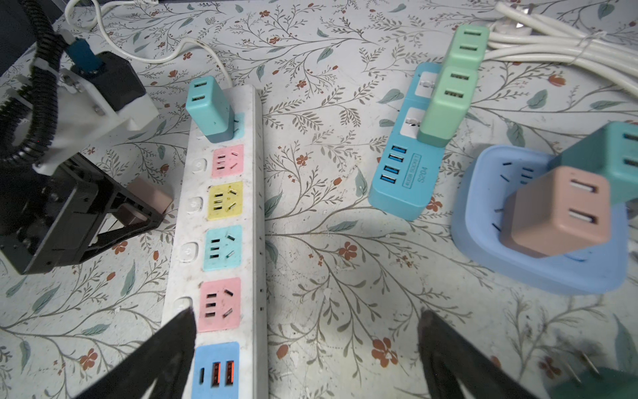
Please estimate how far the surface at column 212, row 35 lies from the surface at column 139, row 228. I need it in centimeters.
32.4 centimeters
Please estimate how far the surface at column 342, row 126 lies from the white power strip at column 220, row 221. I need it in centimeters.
16.6 centimeters
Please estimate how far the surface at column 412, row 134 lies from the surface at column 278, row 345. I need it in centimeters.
21.0 centimeters
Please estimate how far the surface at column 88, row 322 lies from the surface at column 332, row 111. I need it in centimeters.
32.6 centimeters
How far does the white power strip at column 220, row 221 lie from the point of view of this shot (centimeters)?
20.4 centimeters
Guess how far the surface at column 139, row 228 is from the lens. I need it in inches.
8.9 inches
